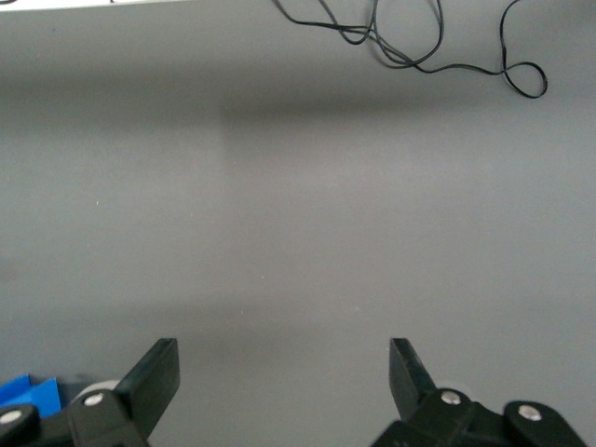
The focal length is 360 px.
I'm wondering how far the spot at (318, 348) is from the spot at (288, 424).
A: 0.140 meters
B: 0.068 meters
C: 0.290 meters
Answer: A
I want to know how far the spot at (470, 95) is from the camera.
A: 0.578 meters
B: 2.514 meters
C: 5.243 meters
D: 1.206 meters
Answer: A
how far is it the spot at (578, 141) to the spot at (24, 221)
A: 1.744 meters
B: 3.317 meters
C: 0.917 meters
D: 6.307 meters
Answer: C
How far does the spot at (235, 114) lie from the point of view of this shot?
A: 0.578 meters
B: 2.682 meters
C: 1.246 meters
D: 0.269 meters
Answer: A
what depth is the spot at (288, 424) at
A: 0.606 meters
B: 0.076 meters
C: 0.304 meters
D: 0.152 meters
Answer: A
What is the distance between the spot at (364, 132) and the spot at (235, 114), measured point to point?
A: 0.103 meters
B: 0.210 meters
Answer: B
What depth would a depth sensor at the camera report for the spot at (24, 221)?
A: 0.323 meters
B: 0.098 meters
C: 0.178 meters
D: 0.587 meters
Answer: D
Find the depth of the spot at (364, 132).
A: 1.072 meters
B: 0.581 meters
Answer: B
